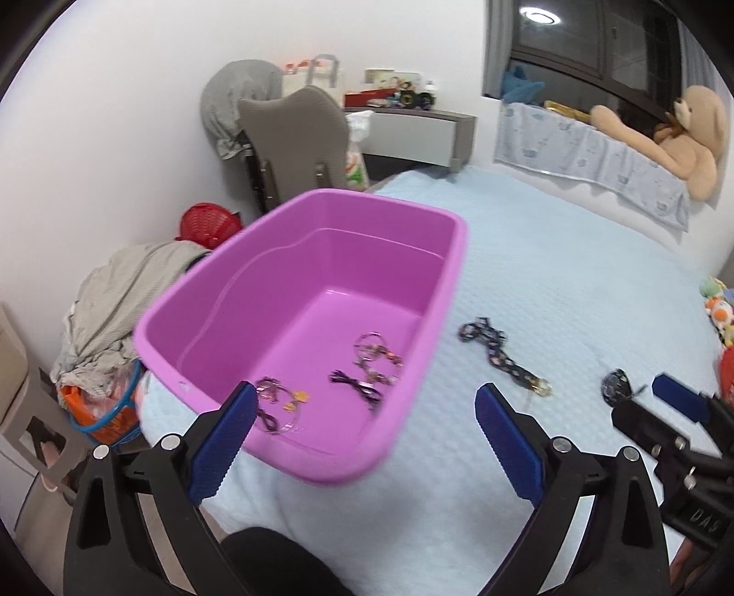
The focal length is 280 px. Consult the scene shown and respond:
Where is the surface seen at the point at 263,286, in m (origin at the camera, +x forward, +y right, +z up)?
(0.365, -0.143, 0.028)

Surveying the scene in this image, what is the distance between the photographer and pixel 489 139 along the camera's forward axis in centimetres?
108.7

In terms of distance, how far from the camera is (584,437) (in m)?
0.294

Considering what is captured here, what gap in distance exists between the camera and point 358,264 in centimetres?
46.9

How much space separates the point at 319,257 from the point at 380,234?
0.382 ft

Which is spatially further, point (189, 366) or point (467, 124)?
point (467, 124)

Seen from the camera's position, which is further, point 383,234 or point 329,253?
point 329,253

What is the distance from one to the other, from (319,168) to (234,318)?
672 mm

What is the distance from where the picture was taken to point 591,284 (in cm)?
55.5

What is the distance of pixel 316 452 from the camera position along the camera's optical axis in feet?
0.998

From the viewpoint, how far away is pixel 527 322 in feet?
1.519

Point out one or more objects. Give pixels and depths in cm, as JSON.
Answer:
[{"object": "purple bin", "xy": [414, 215], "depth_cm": 38.1}]

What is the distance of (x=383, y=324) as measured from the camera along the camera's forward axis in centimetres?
45.9

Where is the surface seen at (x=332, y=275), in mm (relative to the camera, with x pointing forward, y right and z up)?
(499, -63, 57)

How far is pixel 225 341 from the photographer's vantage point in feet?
1.043

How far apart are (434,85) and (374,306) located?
4.050 feet

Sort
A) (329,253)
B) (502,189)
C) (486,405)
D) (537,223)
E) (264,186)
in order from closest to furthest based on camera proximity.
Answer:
(486,405) → (329,253) → (537,223) → (502,189) → (264,186)

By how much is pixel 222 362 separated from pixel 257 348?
70 mm
